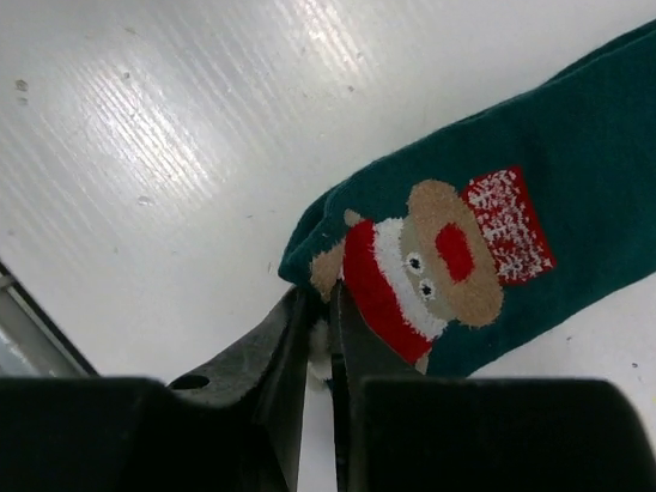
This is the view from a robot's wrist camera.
Give the depth of the point at column 632, row 116 relative to the camera.
1: 0.158 m 2: 0.088 m
=> 1
Using depth, how far is the point at column 24, row 13 from the point at column 632, row 116?
1: 0.370 m 2: 0.117 m 3: 0.208 m
=> 3
Need depth of the point at column 372, row 338 from the camera.
1: 0.196 m 2: 0.391 m 3: 0.783 m 4: 0.098 m
=> 4
What's the camera's distance to the point at column 247, row 24?
1: 0.102 m 2: 0.156 m 3: 0.067 m
=> 2
So which is further, the point at column 582, row 394 or the point at column 38, row 202?
1: the point at column 582, row 394 2: the point at column 38, row 202
=> 2
distance from camera to the point at column 553, row 274?
1: 0.166 m 2: 0.292 m
=> 1
At what distance from the camera does the point at column 24, row 13 appear?
1: 0.104 m 2: 0.153 m 3: 0.224 m 4: 0.327 m
=> 2
